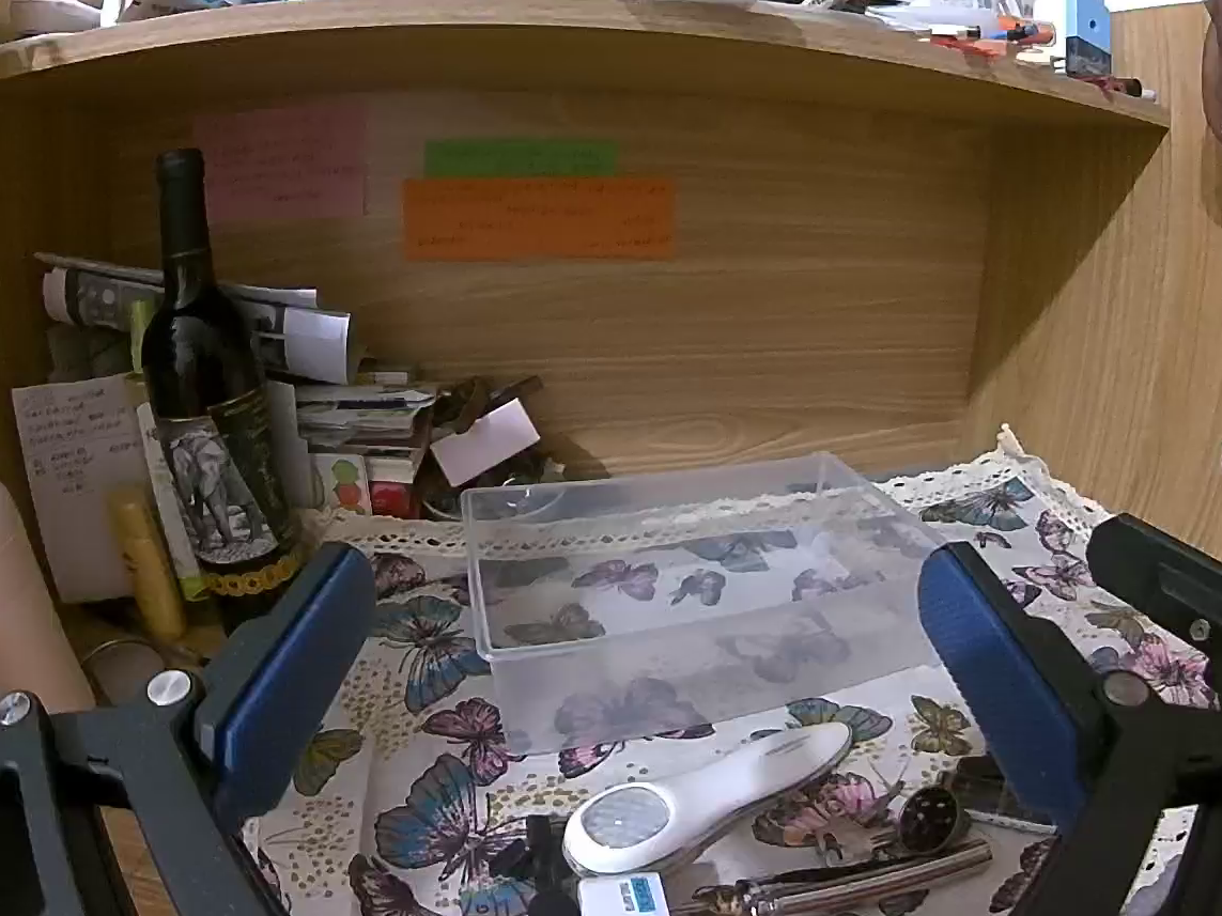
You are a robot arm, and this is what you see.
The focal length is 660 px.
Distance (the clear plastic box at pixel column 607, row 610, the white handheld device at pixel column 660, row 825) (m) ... 0.189
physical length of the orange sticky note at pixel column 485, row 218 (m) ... 0.205
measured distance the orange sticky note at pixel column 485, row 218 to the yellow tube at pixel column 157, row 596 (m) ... 0.355
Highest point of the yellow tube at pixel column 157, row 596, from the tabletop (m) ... 0.083
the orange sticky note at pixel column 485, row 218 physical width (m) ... 0.060
